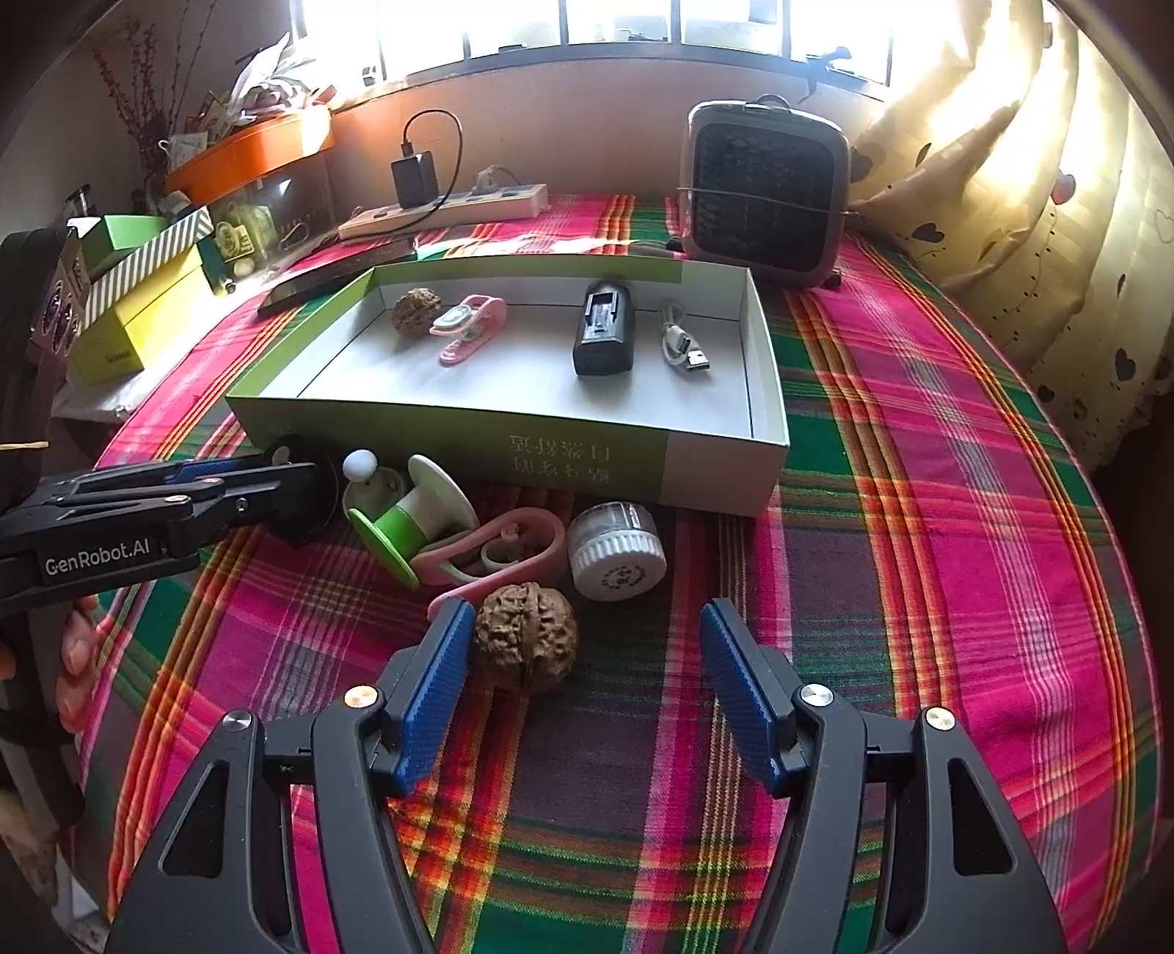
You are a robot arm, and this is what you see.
The physical width of the walnut at (527, 630) comes out to 2.6cm.
The distance separating the green-rimmed box at (658, 432) and the walnut at (527, 630) is roughly 6.6cm.
